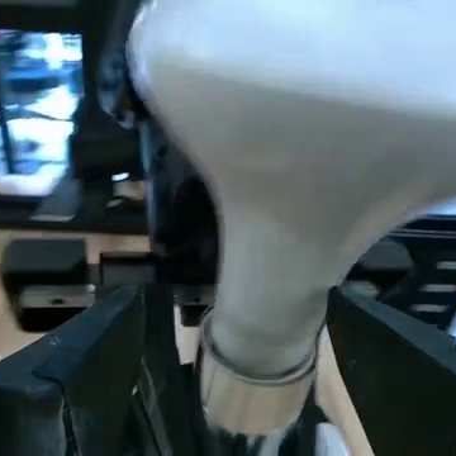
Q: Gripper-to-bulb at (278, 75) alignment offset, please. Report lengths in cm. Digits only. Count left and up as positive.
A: [-0.7, +5.7]
